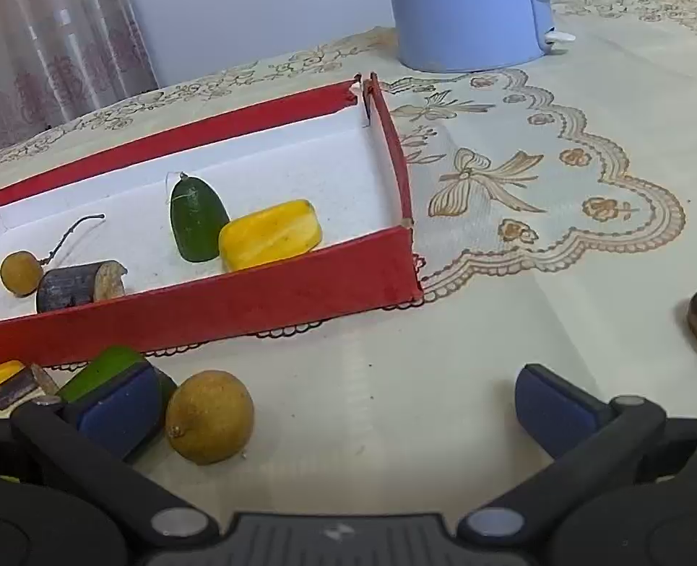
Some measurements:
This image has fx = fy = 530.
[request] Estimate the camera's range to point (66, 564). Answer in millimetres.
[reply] Estimated at 47 millimeters.
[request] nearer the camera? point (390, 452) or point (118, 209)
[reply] Pretty sure it's point (390, 452).
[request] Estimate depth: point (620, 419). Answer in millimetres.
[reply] Roughly 81 millimeters.
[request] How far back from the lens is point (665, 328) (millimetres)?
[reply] Its depth is about 168 millimeters.
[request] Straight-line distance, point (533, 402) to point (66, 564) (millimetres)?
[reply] The distance is about 108 millimeters.
